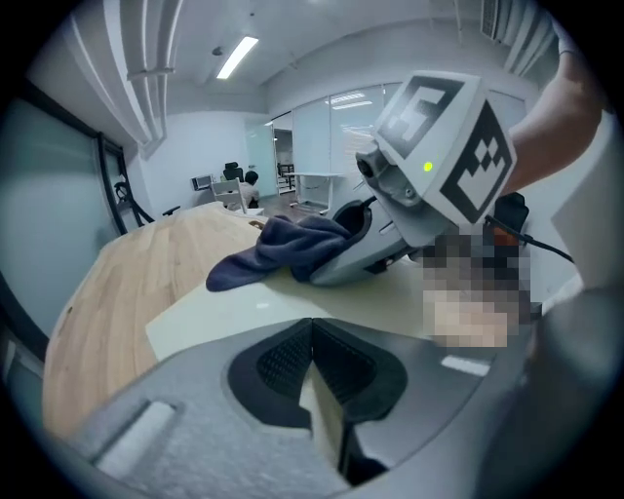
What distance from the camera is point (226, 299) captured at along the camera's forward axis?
135mm

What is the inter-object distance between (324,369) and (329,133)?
3.61 m

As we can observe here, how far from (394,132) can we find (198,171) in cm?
401.9

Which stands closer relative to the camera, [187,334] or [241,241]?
[187,334]

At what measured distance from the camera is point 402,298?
0.14m

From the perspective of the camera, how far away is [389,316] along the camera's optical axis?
0.12 meters

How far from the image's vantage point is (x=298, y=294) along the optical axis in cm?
14.2

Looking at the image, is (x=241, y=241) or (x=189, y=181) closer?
(x=241, y=241)

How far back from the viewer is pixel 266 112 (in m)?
3.32

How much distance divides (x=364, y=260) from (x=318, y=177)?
329.8cm

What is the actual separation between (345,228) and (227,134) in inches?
172.54

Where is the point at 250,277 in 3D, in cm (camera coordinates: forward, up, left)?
(16.2, -3.7, 7.2)

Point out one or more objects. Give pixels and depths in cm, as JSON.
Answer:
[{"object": "board", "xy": [223, 316], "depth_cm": 12.4}, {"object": "cloth", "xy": [283, 249], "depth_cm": 14.9}]

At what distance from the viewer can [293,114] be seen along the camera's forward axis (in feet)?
9.72

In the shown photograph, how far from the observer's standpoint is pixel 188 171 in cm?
247.1

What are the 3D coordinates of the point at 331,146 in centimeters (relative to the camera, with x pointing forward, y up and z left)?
(277.4, 212.2, -43.3)

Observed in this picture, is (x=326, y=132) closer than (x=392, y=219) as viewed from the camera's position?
No

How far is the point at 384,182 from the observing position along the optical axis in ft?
0.32
